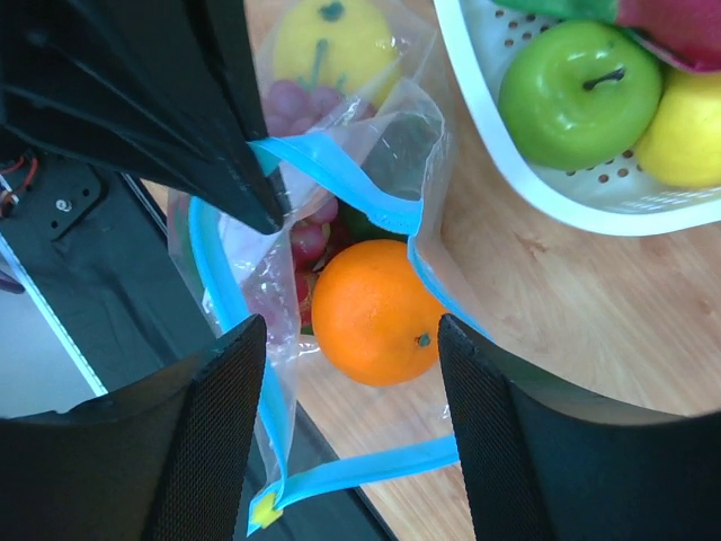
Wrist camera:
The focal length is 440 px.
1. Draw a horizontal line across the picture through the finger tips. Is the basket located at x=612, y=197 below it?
No.
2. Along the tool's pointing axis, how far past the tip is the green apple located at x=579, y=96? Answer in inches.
5.1 inches.
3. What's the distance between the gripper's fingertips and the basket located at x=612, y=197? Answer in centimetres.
That's about 21.7 centimetres.
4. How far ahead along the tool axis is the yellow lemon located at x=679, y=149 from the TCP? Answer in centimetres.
Roughly 10.9 centimetres ahead of the tips.
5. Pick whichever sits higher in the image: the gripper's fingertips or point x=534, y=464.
In the image, the gripper's fingertips appear higher than point x=534, y=464.
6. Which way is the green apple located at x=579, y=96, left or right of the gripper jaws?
Right, judging by the image.
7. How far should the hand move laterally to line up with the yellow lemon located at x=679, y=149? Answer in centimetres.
For the yellow lemon located at x=679, y=149: 16.7 centimetres right.
